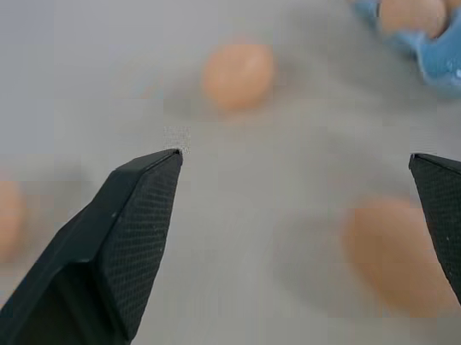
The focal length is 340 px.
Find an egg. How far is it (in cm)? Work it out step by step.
Location: (410, 14)
Opposite edges: (379, 5), (447, 11)
Apparent size = sqrt((447 - 379)**2 + (11 - 5)**2) = 68 px
True size ~ 4.2 cm
Depth = focal length * true size / apparent size = 340 * 4.2 / 68 = 21.0 cm
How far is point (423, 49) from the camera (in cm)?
20.5
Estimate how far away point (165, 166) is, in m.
0.089
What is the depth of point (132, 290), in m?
0.068
